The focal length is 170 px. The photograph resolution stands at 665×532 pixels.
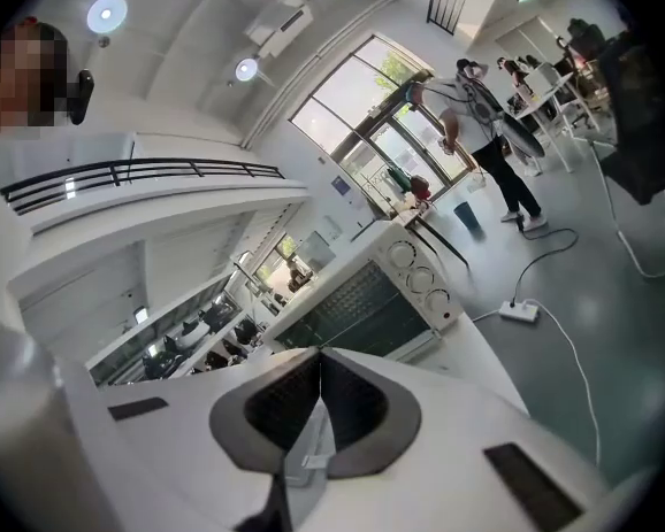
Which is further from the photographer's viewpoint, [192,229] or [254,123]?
[254,123]

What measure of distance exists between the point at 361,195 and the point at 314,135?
2064 mm

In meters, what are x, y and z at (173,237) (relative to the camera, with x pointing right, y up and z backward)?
(-2.218, 0.406, -1.871)

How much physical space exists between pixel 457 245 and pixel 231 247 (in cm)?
415.7

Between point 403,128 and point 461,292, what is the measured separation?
13.137 feet

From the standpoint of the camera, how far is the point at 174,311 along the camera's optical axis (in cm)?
113.7

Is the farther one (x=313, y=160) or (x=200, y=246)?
(x=313, y=160)

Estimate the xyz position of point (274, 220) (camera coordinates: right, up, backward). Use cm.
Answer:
(-164.7, 131.9, -470.0)

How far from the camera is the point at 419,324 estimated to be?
15.08 inches

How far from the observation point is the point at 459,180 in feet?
11.276

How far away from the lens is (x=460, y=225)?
2.197 metres

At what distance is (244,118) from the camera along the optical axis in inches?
142.80

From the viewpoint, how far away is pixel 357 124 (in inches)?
139.76

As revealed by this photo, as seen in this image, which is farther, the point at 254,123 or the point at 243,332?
the point at 254,123

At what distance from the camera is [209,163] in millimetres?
2481

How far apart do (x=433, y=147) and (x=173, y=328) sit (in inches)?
224.23

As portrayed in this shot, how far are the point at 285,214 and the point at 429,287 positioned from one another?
496.1 cm

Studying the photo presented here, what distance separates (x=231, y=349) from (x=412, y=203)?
437.2 centimetres

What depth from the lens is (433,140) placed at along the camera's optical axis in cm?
324.6

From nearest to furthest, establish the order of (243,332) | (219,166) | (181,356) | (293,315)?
(293,315), (181,356), (243,332), (219,166)

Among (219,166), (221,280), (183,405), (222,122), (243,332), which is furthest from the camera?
(222,122)

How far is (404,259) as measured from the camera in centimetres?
30.2

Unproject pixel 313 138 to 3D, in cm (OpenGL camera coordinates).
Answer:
(-46.0, 334.0, -392.4)
